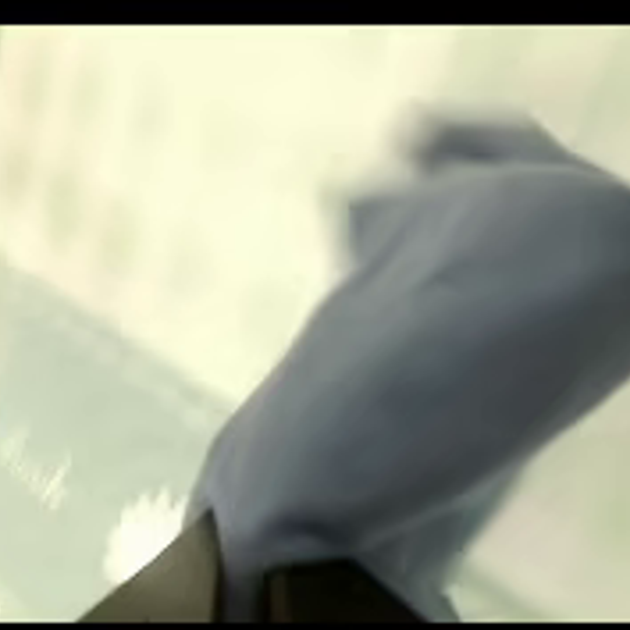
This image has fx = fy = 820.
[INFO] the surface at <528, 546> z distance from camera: 0.385m
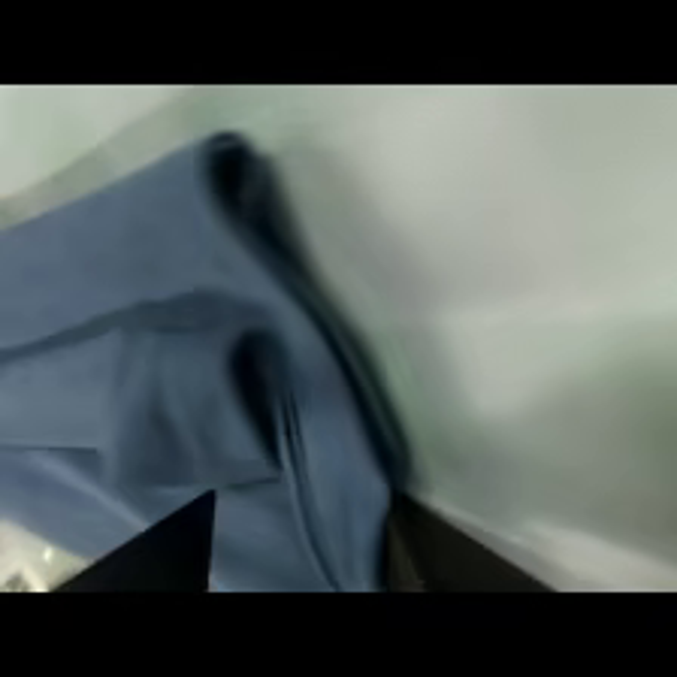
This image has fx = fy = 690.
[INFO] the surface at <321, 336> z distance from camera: 0.163m
